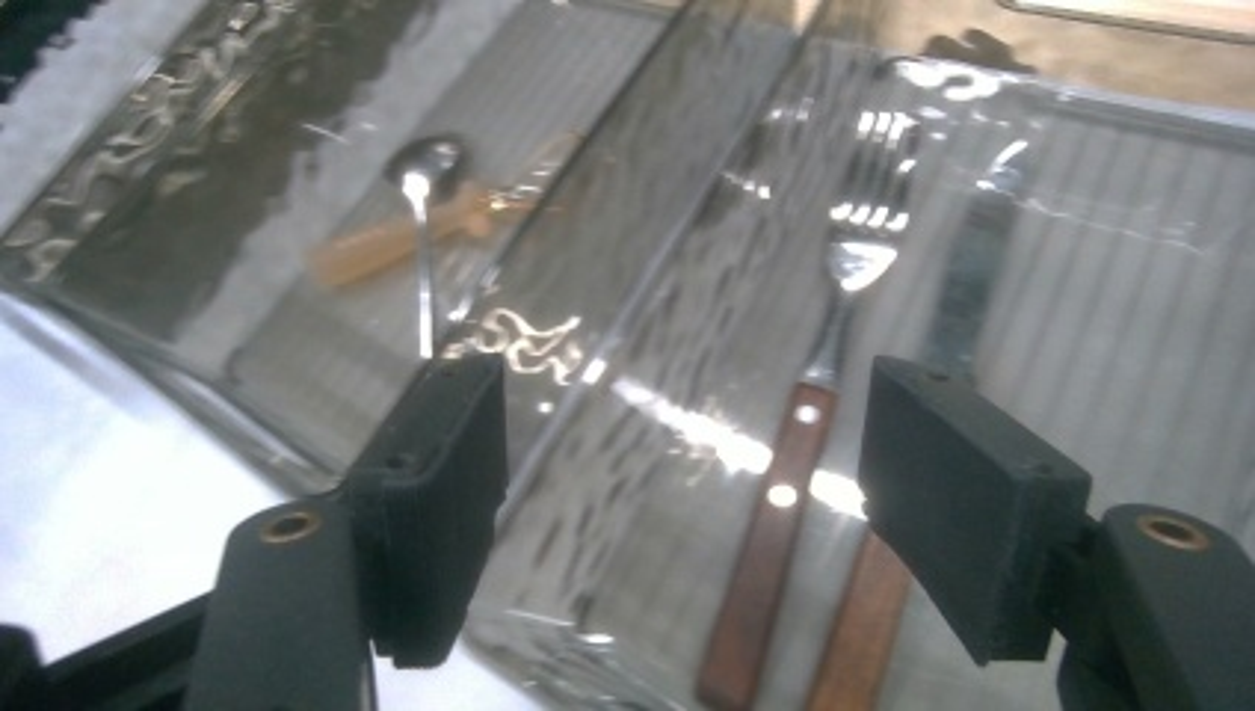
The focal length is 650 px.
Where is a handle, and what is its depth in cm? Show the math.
Pixel: (729, 673)
Opposite edges: (745, 542), (791, 555)
Size in the image = √((791 - 745)² + (555 - 542)²) = 48 px
Actual size ≈ 1.4 cm
Depth = focal length × actual size / size in the image = 650 × 1.4 / 48 = 19.0 cm
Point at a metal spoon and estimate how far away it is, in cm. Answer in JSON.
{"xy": [424, 167], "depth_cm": 28.4}
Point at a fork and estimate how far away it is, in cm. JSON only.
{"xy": [868, 214], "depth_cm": 23.9}
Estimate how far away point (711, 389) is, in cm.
22.2
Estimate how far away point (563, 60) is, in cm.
31.2
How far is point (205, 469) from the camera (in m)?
0.263
